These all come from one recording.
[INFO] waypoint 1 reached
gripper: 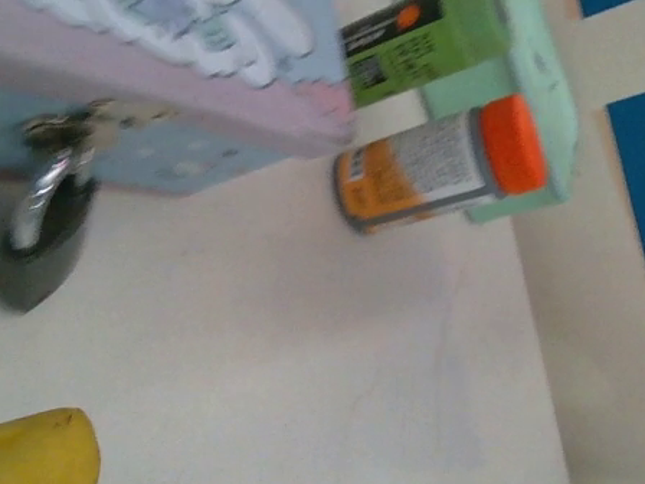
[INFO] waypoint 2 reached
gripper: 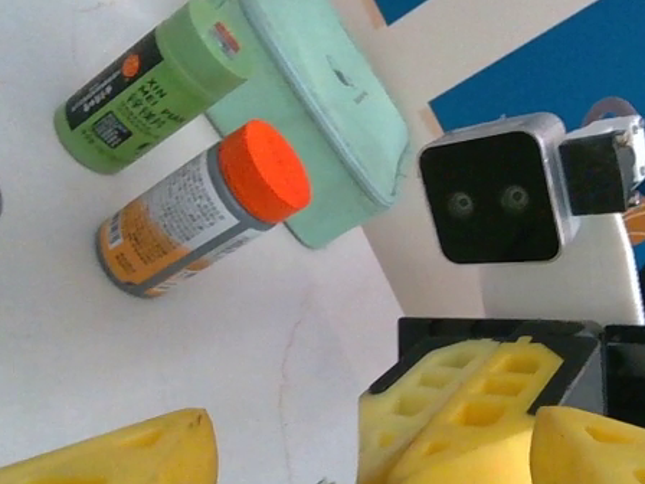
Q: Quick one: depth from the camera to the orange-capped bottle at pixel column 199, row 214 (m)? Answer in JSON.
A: {"result_m": 0.281}
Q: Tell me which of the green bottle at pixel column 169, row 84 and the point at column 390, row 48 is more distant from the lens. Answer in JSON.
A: {"result": "point at column 390, row 48"}
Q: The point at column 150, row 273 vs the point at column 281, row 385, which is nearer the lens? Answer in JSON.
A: {"result": "point at column 150, row 273"}
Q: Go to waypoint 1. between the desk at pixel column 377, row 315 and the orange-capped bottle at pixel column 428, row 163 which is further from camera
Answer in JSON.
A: {"result": "desk"}
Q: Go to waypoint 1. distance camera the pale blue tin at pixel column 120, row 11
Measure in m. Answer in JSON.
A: {"result_m": 0.117}
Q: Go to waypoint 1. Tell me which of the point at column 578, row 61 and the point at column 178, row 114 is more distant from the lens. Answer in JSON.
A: {"result": "point at column 578, row 61"}
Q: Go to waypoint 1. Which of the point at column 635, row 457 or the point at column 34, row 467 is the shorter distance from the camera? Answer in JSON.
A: {"result": "point at column 34, row 467"}
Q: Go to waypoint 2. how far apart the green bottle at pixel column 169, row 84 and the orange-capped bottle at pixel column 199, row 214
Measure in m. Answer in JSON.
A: {"result_m": 0.073}
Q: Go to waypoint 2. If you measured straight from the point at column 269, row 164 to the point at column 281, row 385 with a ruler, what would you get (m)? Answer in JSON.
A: {"result_m": 0.179}
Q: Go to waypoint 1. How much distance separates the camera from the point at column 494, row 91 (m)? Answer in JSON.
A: {"result_m": 0.450}
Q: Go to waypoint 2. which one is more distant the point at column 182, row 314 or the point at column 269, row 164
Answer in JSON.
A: {"result": "point at column 182, row 314"}
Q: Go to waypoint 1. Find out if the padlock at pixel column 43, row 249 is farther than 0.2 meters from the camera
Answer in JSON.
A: {"result": false}
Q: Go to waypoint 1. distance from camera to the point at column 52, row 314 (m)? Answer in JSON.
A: {"result_m": 0.173}
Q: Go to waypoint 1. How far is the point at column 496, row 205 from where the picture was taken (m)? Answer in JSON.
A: {"result_m": 0.498}
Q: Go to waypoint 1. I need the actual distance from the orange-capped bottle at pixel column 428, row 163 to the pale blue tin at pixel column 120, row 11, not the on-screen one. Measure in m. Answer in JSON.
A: {"result_m": 0.199}
